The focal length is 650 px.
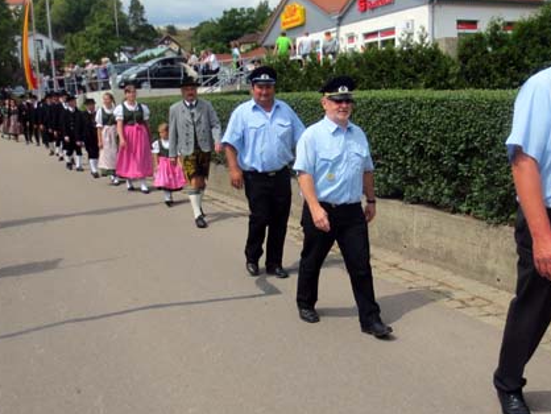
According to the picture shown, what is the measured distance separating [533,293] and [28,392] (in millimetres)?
2976

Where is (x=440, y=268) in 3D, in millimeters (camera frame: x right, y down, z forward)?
(1612, 597, 6259)

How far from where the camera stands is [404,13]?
30.2 m

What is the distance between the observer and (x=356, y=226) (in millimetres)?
4763

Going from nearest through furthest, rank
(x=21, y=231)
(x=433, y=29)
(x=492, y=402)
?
(x=492, y=402) < (x=21, y=231) < (x=433, y=29)

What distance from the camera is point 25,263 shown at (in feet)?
24.5

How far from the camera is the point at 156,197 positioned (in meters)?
12.2

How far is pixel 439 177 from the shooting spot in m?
6.22

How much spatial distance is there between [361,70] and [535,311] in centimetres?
867

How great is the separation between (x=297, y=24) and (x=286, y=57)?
29.2 meters

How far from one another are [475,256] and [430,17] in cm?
2478

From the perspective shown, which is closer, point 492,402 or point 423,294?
point 492,402

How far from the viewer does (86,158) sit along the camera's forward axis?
822 inches

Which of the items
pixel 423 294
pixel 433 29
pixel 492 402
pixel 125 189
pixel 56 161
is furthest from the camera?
pixel 433 29

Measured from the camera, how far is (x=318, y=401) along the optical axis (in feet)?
12.2

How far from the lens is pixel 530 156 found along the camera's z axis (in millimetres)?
2878

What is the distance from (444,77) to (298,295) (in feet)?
21.4

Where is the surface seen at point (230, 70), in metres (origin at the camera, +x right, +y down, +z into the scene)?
(-1.87, -5.72, 27.69)

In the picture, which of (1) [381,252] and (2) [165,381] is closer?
(2) [165,381]

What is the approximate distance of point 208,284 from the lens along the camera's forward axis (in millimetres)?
6201

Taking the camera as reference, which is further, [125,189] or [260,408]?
[125,189]

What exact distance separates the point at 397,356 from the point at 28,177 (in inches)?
546

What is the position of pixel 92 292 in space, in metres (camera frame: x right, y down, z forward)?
(-1.65, 0.77, 6.14)
